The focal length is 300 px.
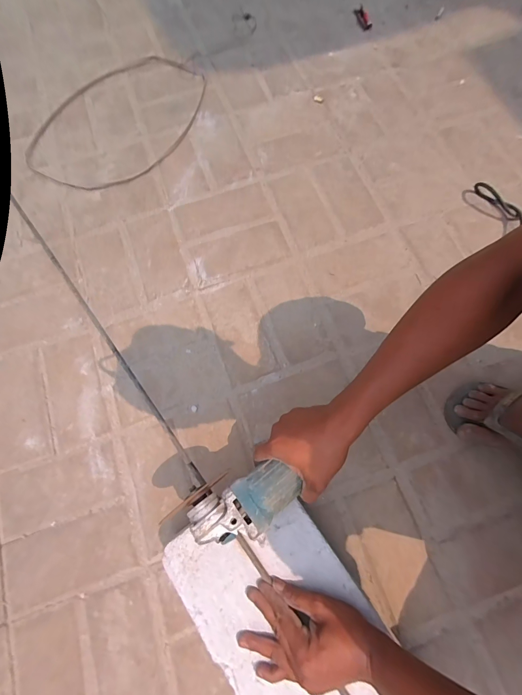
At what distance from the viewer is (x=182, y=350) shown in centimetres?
57.5

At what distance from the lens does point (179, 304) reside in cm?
60.3

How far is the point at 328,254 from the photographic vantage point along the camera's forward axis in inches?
24.06

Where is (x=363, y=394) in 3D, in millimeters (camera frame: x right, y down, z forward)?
(115, 52, 339)

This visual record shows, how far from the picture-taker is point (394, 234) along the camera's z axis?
0.63 m

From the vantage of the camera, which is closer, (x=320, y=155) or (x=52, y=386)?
(x=52, y=386)

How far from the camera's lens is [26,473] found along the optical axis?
0.51 metres

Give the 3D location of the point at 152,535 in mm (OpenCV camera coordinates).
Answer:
(-175, 302, 488)

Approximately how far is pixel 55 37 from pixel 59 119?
27.7 centimetres

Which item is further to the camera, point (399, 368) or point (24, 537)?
point (24, 537)

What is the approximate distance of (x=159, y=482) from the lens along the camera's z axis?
50.9 centimetres

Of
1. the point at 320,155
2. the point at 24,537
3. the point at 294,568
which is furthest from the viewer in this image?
the point at 320,155

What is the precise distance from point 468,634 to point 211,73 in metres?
1.25

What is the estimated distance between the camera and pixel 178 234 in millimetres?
627

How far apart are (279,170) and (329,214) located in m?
0.16

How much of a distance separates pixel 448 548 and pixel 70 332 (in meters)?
0.76

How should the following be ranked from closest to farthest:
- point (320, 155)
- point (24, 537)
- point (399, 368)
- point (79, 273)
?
point (399, 368) < point (24, 537) < point (79, 273) < point (320, 155)

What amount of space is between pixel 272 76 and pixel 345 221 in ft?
1.47

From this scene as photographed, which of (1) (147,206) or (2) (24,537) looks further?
(1) (147,206)

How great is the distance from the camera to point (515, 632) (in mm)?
444

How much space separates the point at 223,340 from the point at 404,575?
474 millimetres

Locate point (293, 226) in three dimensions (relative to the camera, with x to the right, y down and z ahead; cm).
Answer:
(6.8, -25.0, 62.5)

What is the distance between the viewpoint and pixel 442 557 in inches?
18.52
